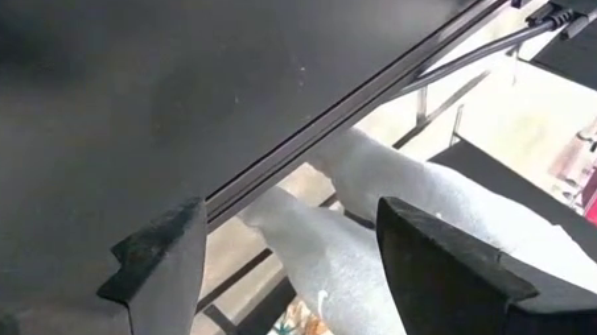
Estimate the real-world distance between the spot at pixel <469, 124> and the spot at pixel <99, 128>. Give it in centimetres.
272.1 centimetres.
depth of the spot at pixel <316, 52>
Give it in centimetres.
17.1 centimetres.
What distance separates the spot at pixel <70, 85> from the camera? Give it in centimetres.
11.3 centimetres.
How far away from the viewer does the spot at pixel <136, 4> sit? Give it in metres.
0.113 metres.
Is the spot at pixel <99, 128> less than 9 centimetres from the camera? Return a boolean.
False
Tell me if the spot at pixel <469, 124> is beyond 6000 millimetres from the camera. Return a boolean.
False
